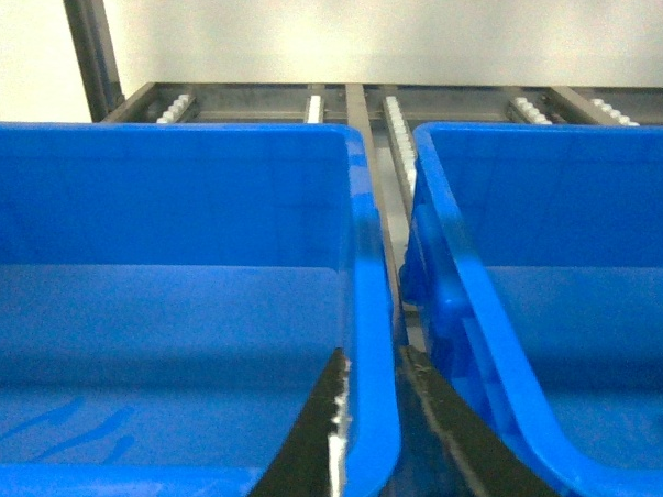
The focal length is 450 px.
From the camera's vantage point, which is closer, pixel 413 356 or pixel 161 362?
pixel 413 356

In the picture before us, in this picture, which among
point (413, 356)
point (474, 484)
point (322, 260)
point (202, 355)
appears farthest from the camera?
point (322, 260)

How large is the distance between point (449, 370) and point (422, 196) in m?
0.13

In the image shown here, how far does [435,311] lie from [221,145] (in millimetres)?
245

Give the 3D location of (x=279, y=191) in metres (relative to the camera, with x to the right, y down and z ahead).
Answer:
(-0.049, -0.053, 0.419)

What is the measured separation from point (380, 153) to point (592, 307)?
20.30 inches

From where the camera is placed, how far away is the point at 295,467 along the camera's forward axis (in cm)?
6.4

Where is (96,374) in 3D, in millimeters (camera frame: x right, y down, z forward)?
(-202, 109, 378)

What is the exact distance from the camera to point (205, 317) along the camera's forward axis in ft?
1.41

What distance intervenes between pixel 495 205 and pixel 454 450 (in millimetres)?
396

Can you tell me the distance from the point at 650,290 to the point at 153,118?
34.58 inches

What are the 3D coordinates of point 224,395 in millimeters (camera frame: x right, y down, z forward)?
(-88, 122, 364)

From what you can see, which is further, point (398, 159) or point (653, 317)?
point (398, 159)

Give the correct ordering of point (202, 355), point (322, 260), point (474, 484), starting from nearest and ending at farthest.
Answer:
point (474, 484), point (202, 355), point (322, 260)

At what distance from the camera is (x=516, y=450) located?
16.4 cm

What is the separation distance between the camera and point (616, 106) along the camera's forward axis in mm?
1005

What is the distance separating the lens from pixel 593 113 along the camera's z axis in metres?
0.86

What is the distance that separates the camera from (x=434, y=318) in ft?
0.83

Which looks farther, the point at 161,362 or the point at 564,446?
the point at 161,362

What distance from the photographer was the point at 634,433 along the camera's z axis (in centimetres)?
33.6

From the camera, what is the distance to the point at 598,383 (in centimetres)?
37.4

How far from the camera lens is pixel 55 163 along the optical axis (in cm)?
40.7

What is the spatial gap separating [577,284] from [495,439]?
459mm
